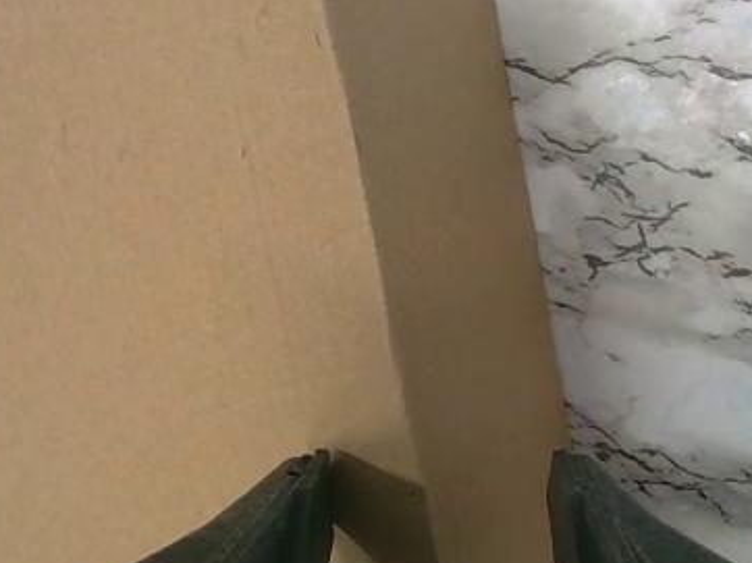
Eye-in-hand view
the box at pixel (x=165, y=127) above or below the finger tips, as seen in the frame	above
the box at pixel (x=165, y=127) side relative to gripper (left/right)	left
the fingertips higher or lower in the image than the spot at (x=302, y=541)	higher
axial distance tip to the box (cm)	5.0
